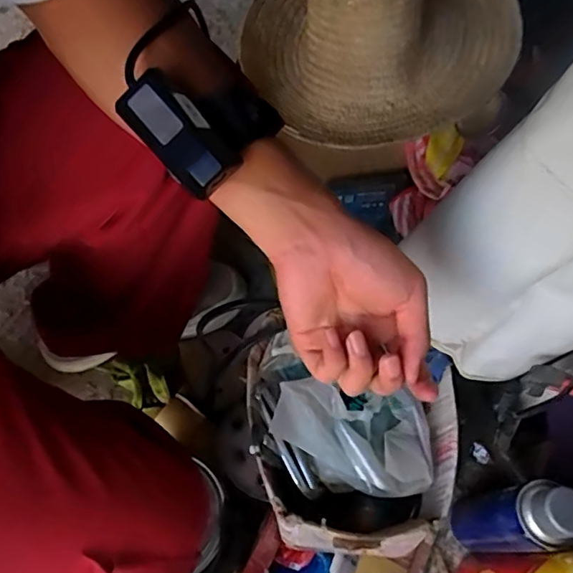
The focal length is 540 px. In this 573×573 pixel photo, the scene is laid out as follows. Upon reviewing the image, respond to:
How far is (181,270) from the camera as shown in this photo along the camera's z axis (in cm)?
73.4

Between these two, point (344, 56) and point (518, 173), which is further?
point (344, 56)

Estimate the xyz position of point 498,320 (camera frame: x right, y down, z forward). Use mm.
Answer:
(173, 27, 453)

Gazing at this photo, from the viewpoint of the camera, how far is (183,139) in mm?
271

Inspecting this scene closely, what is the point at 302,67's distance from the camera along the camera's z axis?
0.72m

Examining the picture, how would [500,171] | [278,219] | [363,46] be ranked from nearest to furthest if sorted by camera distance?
[278,219] < [500,171] < [363,46]

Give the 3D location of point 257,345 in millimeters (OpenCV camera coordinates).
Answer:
(-32, 61, 571)

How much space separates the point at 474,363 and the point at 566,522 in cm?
14.2

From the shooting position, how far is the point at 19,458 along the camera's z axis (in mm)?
381

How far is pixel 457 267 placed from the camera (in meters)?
0.44

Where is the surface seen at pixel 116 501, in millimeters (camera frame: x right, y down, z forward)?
(-123, 155, 393)

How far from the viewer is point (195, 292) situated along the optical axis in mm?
749

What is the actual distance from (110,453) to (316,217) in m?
0.25

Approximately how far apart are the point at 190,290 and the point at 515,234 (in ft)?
1.54

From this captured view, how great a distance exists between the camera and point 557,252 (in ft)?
1.20

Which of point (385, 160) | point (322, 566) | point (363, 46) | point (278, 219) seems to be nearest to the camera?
point (278, 219)

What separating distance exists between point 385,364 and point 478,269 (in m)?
0.15

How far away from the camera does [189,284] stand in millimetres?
742

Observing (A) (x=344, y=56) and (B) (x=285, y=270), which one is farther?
(A) (x=344, y=56)

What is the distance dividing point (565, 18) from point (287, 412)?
911 mm

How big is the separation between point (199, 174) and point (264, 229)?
6.0cm

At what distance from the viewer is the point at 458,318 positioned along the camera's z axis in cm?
48.1

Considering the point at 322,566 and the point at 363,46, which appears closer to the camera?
the point at 322,566
